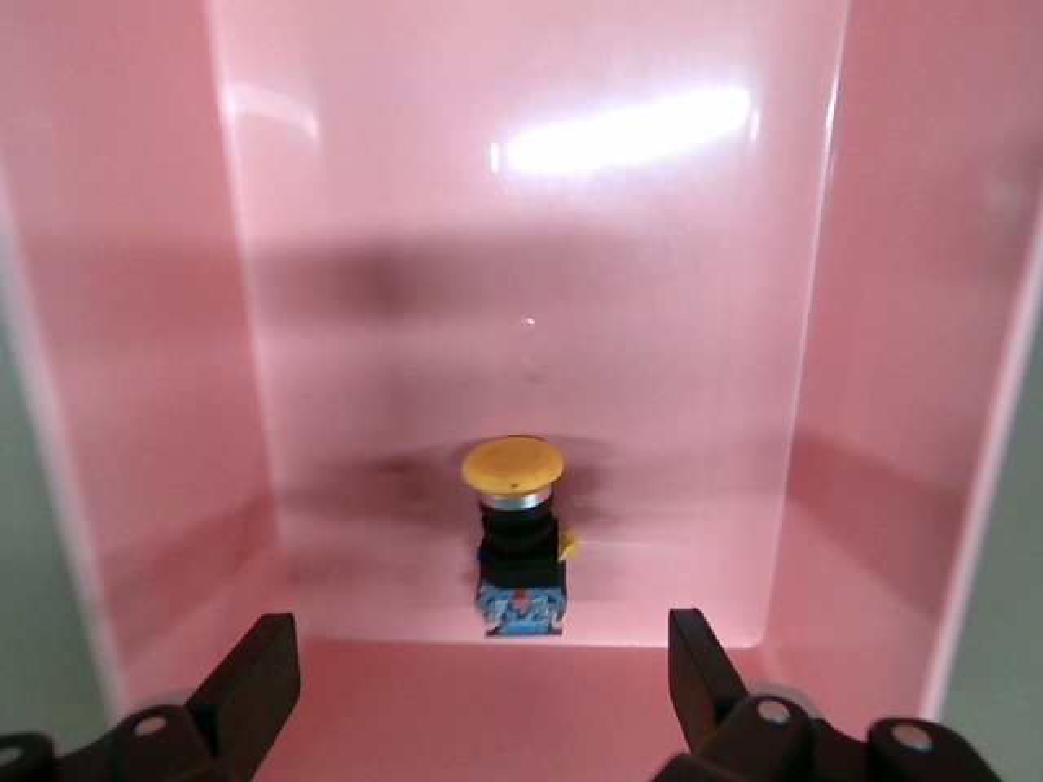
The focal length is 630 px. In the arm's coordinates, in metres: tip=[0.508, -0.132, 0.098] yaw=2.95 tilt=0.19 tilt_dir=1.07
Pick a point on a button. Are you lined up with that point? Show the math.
Button: pixel (514, 528)
Where the gripper would land: (504, 500)
Offset right in the image ≈ 0.002 m
Offset up in the image ≈ -0.013 m
Image right, in the arm's axes = (cos(yaw), sin(yaw)) = (cos(2.95), sin(2.95)) = (-0.982, 0.190)
Image up, in the arm's axes = (-sin(yaw), cos(yaw)) = (-0.190, -0.982)
Move = offset right × image right + offset up × image up = 0.002 × (-0.982, 0.190) + (-0.013) × (-0.190, -0.982) = (0.001, 0.013) m
New position = tip + move = (0.508, -0.132) + (0.001, 0.013) = (0.509, -0.119) m
Distance to move = √(0.001² + 0.013²) = 0.013 m
Lined up (within 0.02 m)? 0.013 < 0.02, so yes
